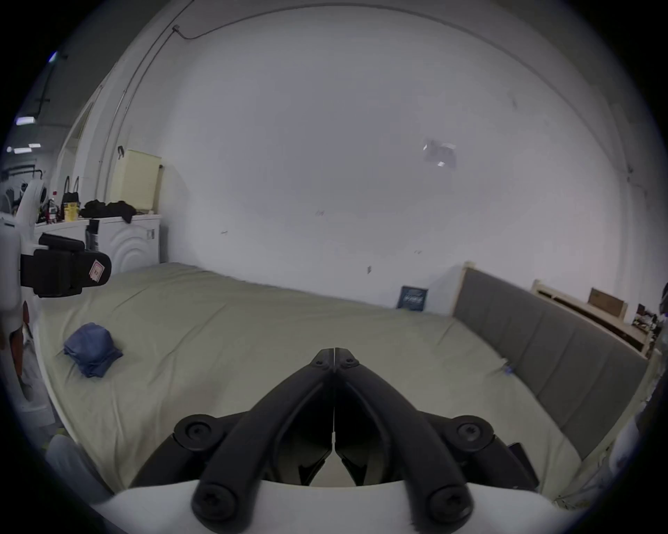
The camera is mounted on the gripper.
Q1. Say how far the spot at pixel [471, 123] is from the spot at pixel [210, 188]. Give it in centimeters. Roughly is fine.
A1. 188 centimeters or so.

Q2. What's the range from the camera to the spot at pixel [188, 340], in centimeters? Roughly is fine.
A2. I'd estimate 48 centimeters.

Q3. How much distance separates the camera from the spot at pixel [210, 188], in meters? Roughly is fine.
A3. Maybe 1.15 meters.

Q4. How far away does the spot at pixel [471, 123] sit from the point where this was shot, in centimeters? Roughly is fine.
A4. I'd say 89 centimeters.

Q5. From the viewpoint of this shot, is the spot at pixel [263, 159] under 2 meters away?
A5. yes

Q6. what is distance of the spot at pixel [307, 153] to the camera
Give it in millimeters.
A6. It's 1060 millimeters away.

